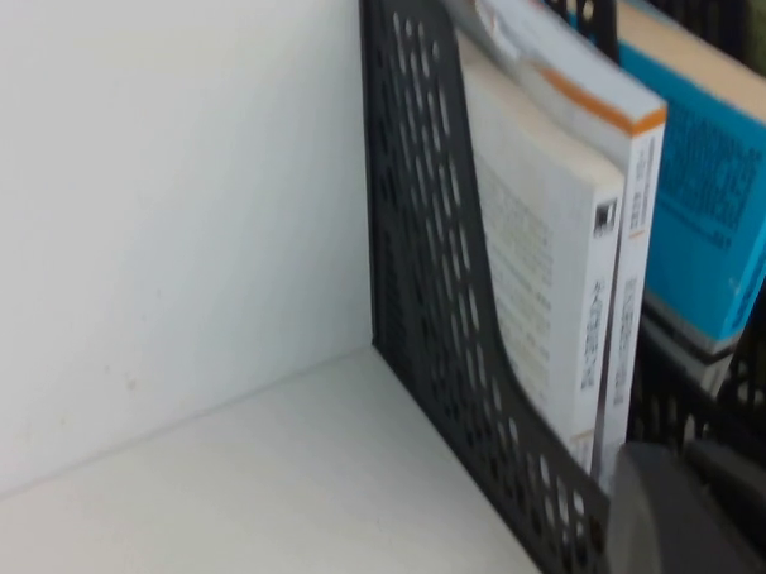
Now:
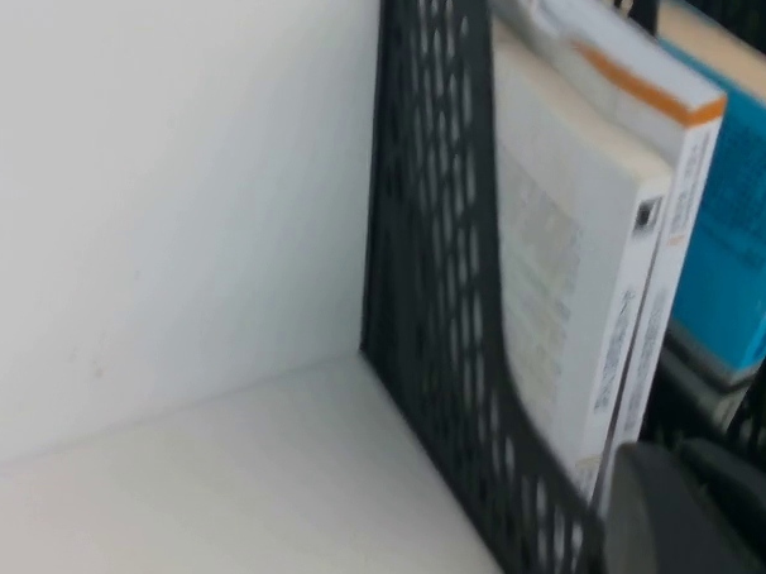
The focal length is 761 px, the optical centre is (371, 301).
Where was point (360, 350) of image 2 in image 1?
[373, 344]
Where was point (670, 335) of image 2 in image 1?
[654, 312]
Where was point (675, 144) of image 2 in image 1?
[624, 152]
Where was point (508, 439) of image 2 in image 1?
[511, 420]
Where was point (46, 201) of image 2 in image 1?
[71, 235]
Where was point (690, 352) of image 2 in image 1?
[674, 325]
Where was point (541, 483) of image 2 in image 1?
[543, 458]
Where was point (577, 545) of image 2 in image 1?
[579, 512]
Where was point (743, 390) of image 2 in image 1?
[728, 358]
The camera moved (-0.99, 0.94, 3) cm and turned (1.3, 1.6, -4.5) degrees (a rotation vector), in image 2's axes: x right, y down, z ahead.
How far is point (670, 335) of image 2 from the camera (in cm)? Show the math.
Match in image 1: (654, 312)
Lens distortion: small
Corrected for the turn = (654, 312) rotated by (-1.3, -1.6, 4.5) degrees = (628, 350)
Parallax in x = 628 − 670 = -42 px
Pixels from centre = 628 − 371 = 257 px
Depth = (focal length × move right − pixels from centre × move ahead) / parallax = (761 × (-0.99) − 257 × 3) / (-42) = (-753.39 − 771) / (-42) = -1524.39 / (-42) = 36.3 cm
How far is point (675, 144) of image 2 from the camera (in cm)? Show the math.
Match in image 1: (624, 152)
Lens distortion: small
Corrected for the turn = (624, 152) rotated by (-1.3, -1.6, 4.5) degrees = (610, 190)
Parallax in x = 610 − 675 = -65 px
Pixels from centre = 610 − 371 = 239 px
Depth = (focal length × move right − pixels from centre × move ahead) / parallax = (761 × (-0.99) − 239 × 3) / (-65) = (-753.39 − 717) / (-65) = -1470.39 / (-65) = 22.6 cm
